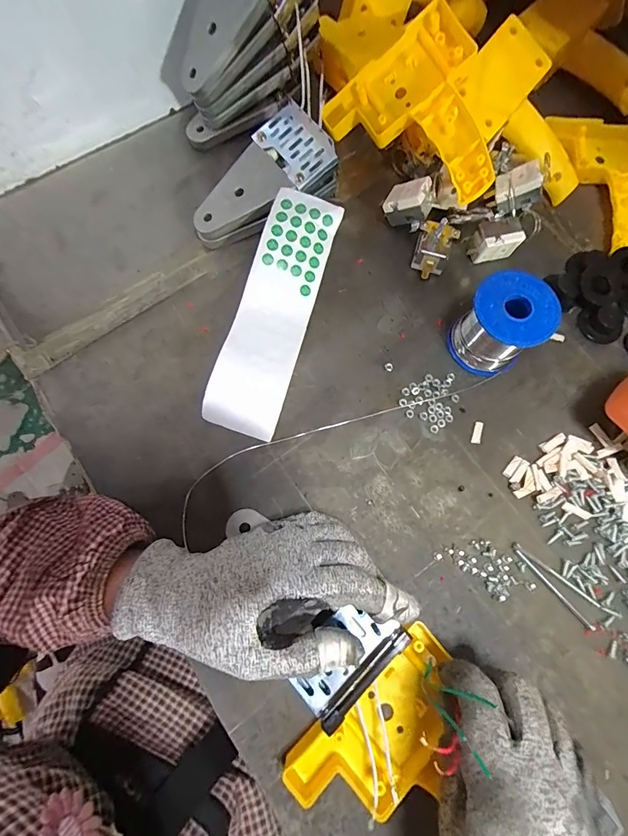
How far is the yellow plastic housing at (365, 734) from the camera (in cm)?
24.8
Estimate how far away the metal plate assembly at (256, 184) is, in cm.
35.6
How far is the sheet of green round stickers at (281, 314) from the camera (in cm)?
32.1
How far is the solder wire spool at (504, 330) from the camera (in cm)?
30.9
